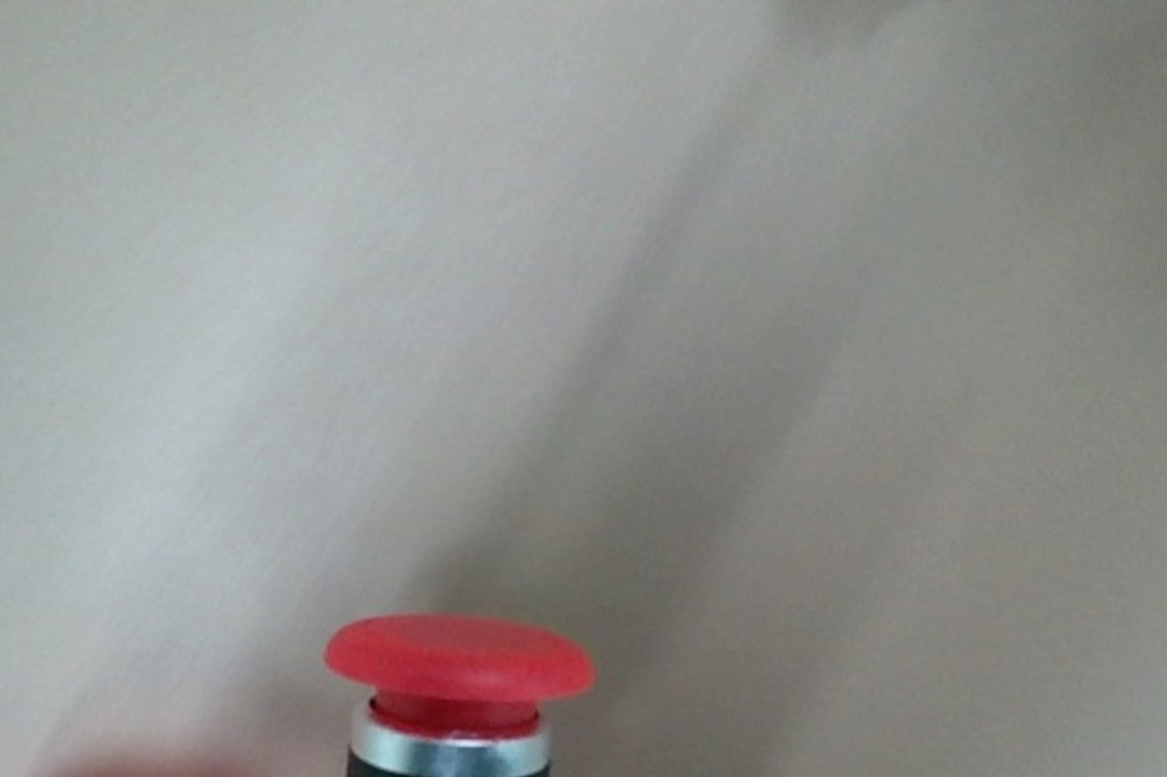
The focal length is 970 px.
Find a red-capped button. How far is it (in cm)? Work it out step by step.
Pixel: (448, 675)
Opposite edges: (343, 675), (593, 675)
Apparent size = 593 - 343 = 250 px
Real size: about 3.7 cm
Depth = focal length * real size / apparent size = 970 * 3.7 / 250 = 14.4 cm
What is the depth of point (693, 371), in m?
0.242
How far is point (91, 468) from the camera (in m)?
0.225
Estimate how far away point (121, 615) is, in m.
0.228
